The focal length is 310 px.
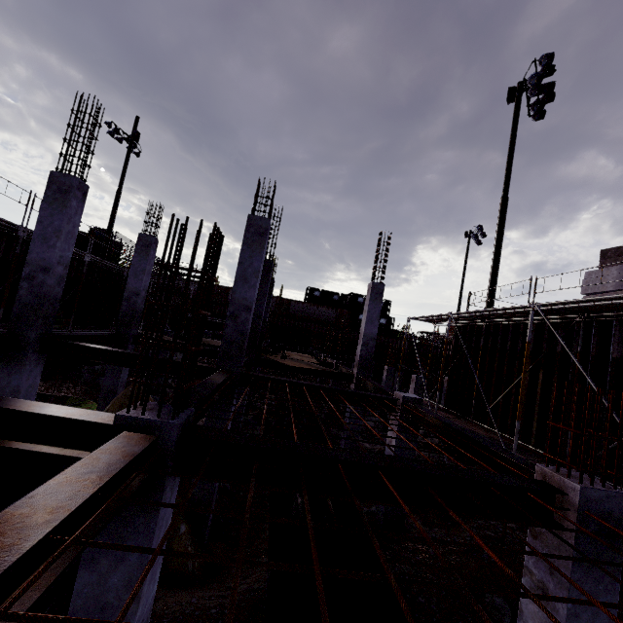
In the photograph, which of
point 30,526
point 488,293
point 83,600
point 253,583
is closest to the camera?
point 30,526

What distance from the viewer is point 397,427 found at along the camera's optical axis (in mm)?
8352

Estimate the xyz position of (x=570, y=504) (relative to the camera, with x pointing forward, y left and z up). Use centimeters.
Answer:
(353, -294, -219)

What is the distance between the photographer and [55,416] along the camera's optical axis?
307 centimetres

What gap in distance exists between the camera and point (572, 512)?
349cm

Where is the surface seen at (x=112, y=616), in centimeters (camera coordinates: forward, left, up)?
(289, 185, -284)

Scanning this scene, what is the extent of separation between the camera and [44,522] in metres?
1.65

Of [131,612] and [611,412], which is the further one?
[611,412]

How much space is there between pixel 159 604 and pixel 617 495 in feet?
24.5

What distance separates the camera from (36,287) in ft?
25.1

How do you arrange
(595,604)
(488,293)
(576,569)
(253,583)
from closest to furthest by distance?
1. (595,604)
2. (576,569)
3. (253,583)
4. (488,293)

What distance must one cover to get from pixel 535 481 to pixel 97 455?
473 centimetres

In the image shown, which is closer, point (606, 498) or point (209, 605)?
point (606, 498)

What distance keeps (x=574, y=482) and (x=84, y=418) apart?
540 centimetres

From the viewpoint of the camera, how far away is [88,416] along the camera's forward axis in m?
3.22

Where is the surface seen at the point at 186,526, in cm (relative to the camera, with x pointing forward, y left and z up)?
(726, 291, -500)

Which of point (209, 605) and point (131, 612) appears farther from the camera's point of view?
point (209, 605)

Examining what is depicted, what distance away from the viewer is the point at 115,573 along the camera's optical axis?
9.59 ft

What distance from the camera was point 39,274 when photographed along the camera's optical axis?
766 cm

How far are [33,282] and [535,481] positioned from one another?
10.7m

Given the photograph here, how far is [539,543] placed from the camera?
380 cm

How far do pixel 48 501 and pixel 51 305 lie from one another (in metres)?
8.08

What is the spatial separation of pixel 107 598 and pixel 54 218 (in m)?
8.33
